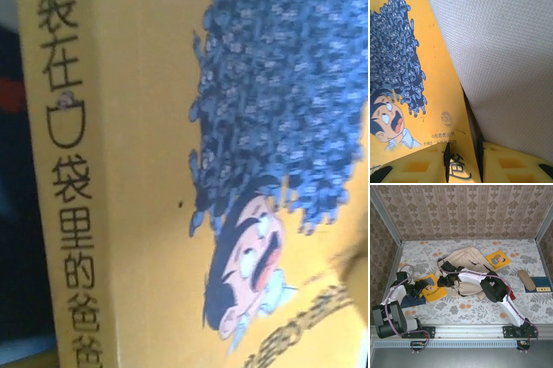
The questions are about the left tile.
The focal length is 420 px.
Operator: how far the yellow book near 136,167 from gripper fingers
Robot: 53 mm
